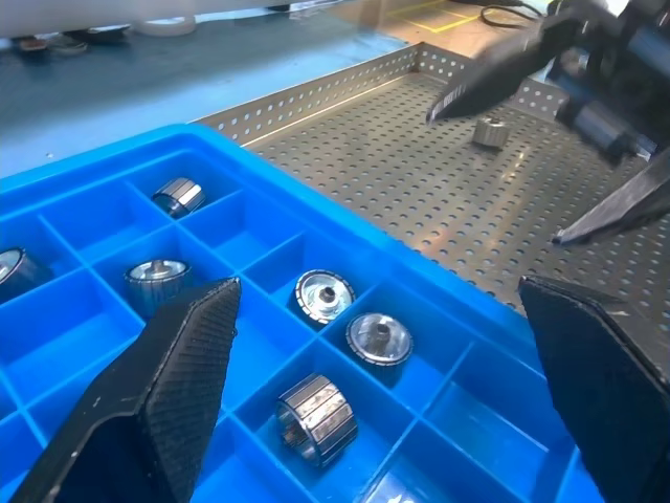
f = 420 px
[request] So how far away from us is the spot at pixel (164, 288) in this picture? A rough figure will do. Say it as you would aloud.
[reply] Nine inches
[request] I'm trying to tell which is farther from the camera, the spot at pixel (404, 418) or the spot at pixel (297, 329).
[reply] The spot at pixel (297, 329)
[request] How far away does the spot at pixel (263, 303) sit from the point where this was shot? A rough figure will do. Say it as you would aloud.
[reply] Eight inches
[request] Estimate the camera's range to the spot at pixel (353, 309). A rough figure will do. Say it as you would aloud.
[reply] Eight inches
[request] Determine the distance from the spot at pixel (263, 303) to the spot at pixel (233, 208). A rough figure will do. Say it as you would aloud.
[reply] Three inches
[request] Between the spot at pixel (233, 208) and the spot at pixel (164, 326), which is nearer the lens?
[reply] The spot at pixel (164, 326)
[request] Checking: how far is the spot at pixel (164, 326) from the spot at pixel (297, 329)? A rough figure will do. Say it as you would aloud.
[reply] Five inches
